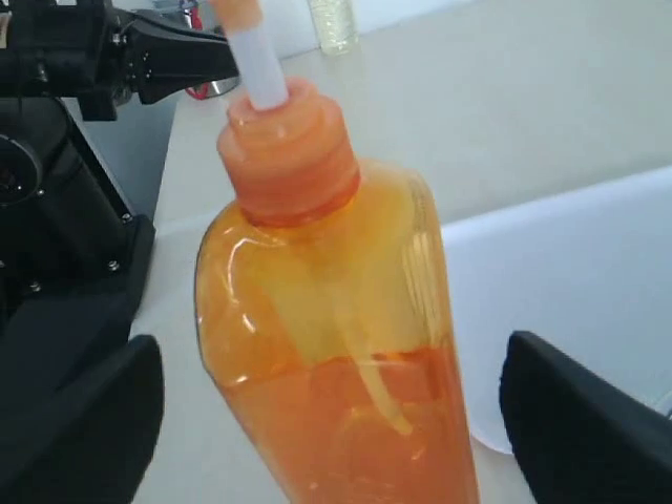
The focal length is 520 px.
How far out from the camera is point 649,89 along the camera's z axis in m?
0.537

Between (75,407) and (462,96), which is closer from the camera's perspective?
(75,407)

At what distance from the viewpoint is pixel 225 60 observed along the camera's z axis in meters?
0.370

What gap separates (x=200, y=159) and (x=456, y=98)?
317mm

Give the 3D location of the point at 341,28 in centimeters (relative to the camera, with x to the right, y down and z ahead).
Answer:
(1.1, -30.4, 78.9)

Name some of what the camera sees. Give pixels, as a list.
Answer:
- small clear bottle (334, 22)
- orange soap bottle (337, 348)

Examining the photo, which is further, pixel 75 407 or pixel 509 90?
pixel 509 90

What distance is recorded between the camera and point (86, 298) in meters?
0.449

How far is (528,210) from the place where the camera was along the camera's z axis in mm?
433

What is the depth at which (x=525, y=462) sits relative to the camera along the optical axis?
108 millimetres

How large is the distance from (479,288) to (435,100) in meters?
0.308

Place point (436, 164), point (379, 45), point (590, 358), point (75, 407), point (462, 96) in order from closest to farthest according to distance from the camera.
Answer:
point (75, 407)
point (590, 358)
point (436, 164)
point (462, 96)
point (379, 45)

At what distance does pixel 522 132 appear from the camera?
524 millimetres

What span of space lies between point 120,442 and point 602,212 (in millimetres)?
408

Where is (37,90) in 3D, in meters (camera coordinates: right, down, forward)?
(-0.193, -0.090, 0.340)

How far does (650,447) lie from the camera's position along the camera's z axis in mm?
69

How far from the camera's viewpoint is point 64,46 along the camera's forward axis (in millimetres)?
336

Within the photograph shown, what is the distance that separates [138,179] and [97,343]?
1.733 feet
